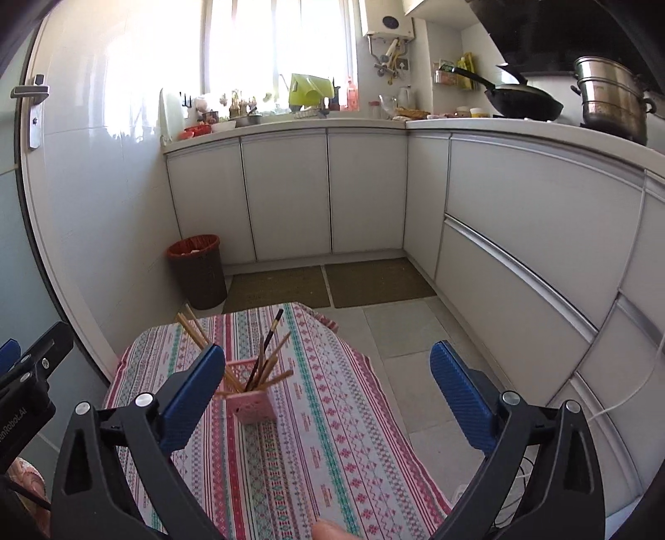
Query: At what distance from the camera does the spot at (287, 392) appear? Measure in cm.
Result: 45.7
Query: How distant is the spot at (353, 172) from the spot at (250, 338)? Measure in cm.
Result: 93.0
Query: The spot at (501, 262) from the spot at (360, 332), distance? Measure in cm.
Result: 57.4
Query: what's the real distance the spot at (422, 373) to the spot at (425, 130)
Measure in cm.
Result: 96.9
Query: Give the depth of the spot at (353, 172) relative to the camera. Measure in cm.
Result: 117.3
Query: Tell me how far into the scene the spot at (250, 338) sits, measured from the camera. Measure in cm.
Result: 58.4
